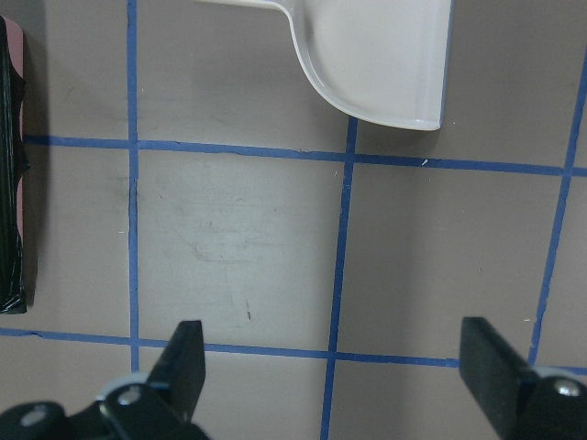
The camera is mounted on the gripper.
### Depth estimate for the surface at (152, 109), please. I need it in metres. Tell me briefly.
Approximately 0.463 m.

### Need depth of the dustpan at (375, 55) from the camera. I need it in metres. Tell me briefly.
Estimated at 0.445 m.

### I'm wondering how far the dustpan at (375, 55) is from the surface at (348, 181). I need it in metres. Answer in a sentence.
The distance is about 0.134 m.

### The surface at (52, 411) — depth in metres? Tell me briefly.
Estimated at 0.091 m.

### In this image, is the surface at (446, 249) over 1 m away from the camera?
Nope.

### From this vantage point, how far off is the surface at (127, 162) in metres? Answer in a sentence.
It's 0.475 m away.

